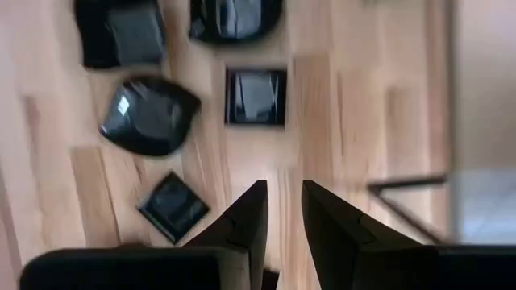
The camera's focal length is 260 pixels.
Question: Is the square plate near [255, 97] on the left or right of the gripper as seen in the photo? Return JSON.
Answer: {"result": "left"}

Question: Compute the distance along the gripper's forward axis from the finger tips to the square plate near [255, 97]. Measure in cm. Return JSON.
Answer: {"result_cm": 17.7}

